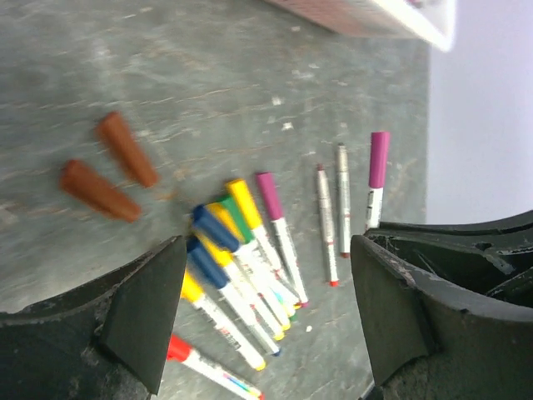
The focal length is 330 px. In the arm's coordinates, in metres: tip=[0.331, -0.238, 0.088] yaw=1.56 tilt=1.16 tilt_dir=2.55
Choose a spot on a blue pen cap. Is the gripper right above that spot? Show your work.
Blue pen cap: at (204, 221)
Spot straight below the gripper: (168, 231)
Gap right in the picture: about 0.010 m
Gap up in the picture: about 0.007 m
Picture right, in the arm's axes = (cos(yaw), sin(yaw)) = (cos(1.56), sin(1.56)) = (0.011, 1.000)
Picture up, in the arm's axes = (-sin(yaw), cos(yaw)) = (-1.000, 0.011)
Move = gap right * picture right + gap up * picture up = 0.010 * (0.011, 1.000) + 0.007 * (-1.000, 0.011) = (-0.007, 0.010) m
New position = tip + move = (0.331, -0.238) + (-0.007, 0.010) = (0.324, -0.228) m
Length of the move = sqrt((-0.007)^2 + 0.010^2) = 0.012 m
Lined up (within 0.02 m)? 0.012 < 0.02, so yes
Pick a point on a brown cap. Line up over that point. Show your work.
Brown cap: at (113, 131)
Spot straight below the gripper: (168, 231)
Gap right in the picture: about -0.040 m
Gap up in the picture: about 0.054 m
Picture right, in the arm's axes = (cos(yaw), sin(yaw)) = (cos(1.56), sin(1.56)) = (0.011, 1.000)
Picture up, in the arm's axes = (-sin(yaw), cos(yaw)) = (-1.000, 0.011)
Move = gap right * picture right + gap up * picture up = -0.040 * (0.011, 1.000) + 0.054 * (-1.000, 0.011) = (-0.054, -0.039) m
New position = tip + move = (0.331, -0.238) + (-0.054, -0.039) = (0.277, -0.277) m
Length of the move = sqrt((-0.054)^2 + (-0.039)^2) = 0.067 m
Lined up already (within 0.02 m)? 0.067 >= 0.02, so no
